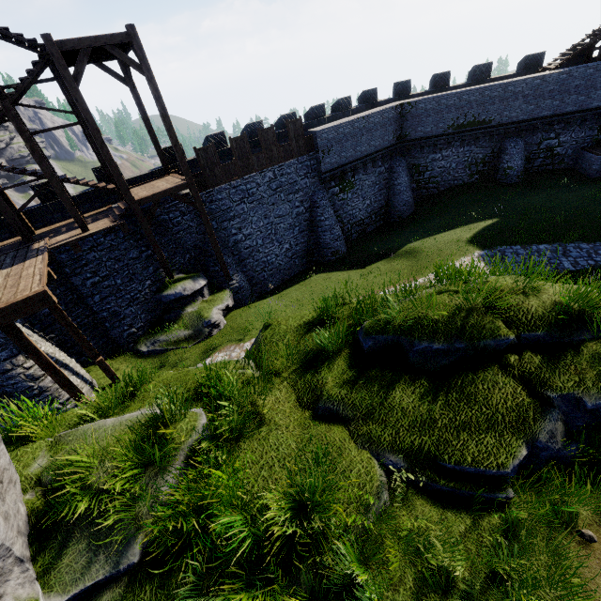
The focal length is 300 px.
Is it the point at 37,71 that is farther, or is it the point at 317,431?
the point at 37,71

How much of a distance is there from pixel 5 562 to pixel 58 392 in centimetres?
1044

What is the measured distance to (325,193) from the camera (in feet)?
70.7

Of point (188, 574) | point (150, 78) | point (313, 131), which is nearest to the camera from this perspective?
point (188, 574)

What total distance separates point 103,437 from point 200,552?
2.27 meters

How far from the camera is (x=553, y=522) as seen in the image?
3988 mm

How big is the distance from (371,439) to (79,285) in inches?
594

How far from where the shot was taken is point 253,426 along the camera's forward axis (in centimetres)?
500

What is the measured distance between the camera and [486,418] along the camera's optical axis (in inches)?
181

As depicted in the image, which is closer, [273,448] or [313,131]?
[273,448]

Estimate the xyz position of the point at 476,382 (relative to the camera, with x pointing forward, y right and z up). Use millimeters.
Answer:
(4910, 2877, -1343)

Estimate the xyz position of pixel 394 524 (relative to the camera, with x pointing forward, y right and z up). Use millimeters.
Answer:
(4246, 1334, -3165)

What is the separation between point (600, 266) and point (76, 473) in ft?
64.6

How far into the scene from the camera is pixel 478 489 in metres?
4.25

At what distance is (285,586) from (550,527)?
356 centimetres

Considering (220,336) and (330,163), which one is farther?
(330,163)

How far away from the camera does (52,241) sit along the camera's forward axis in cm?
1370

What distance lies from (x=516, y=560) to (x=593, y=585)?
84 cm

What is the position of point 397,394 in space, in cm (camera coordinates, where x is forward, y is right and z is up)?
(510, 165, -160)

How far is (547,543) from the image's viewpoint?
3842 mm

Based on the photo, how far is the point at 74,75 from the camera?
1148cm

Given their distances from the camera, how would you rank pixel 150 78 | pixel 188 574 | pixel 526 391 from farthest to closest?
pixel 150 78 > pixel 526 391 > pixel 188 574

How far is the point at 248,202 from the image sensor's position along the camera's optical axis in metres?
18.8
